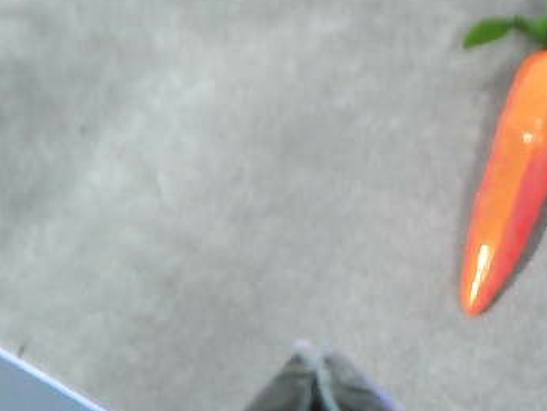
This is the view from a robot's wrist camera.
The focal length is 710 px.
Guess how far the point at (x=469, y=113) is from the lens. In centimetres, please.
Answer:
40.1
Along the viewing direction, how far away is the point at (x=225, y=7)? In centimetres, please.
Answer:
52.0
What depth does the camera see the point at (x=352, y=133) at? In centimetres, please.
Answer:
42.5
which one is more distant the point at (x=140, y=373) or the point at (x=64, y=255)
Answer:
point at (x=64, y=255)
